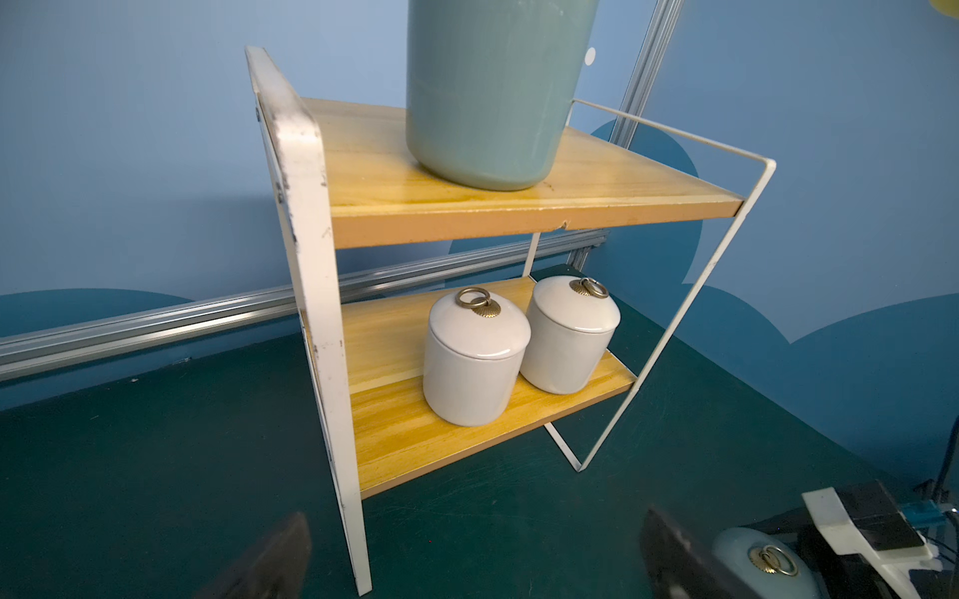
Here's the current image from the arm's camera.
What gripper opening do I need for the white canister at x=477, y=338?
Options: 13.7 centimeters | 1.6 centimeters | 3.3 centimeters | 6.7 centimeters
6.7 centimeters
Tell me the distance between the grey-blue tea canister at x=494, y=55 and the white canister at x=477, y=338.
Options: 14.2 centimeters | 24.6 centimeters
14.2 centimeters
